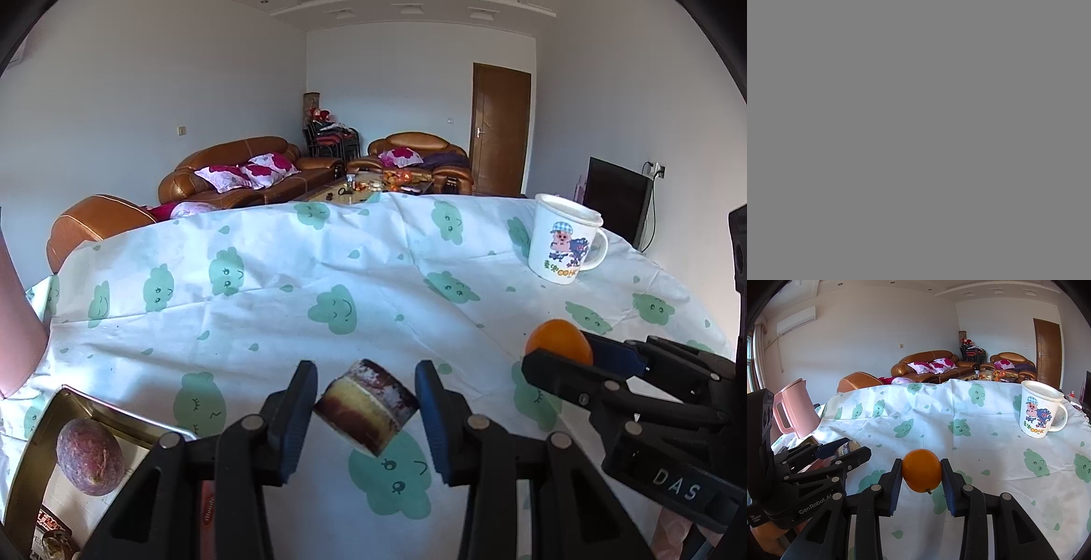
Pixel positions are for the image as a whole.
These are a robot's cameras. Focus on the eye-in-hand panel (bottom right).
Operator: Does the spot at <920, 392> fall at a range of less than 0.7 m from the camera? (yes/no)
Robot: yes
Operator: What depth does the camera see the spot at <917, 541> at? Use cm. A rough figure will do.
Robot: 10 cm
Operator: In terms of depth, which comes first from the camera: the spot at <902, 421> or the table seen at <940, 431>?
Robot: the table seen at <940, 431>
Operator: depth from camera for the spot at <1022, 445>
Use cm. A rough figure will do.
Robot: 19 cm
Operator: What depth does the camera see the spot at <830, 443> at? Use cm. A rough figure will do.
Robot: 15 cm
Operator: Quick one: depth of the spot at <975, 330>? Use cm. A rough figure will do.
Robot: 315 cm
